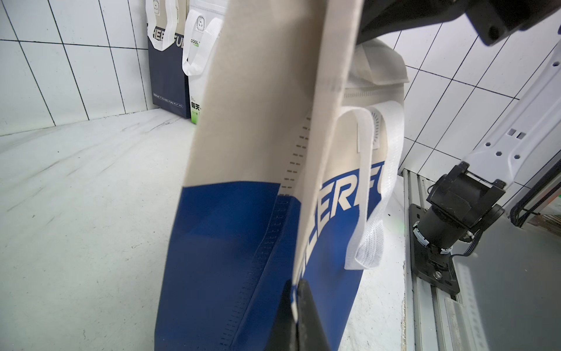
Seen from the camera, which is farther off, the spot at pixel (155, 168) or the spot at pixel (116, 118)? Reply in plain English. -> I think the spot at pixel (116, 118).
I want to know how far the spot at pixel (402, 254) is from the camera. Reply in plain English. -> 35.0 cm, roughly.
By how much does the camera's distance to the spot at pixel (159, 141) exceed its distance to the spot at pixel (399, 243)? Reply in plain English. -> Just about 7.5 cm.
How far back from the lens is the spot at pixel (430, 276)? Reply in plain English. -> Its depth is about 31.5 cm.
Along the viewing direction, how far away is the spot at pixel (96, 109)? Reply in plain English. -> Somewhere near 48.2 cm.
